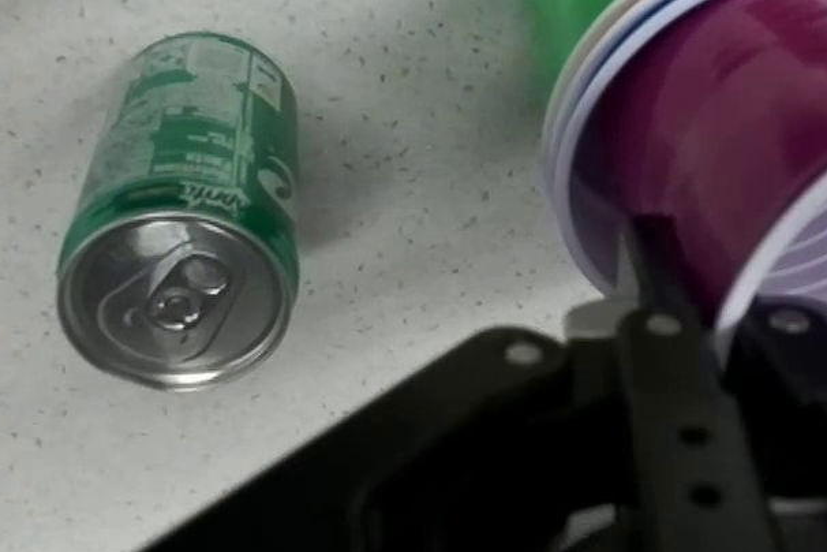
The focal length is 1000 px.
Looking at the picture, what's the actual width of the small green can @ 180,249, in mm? 54 mm.
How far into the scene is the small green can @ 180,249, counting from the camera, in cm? 23.6 cm.
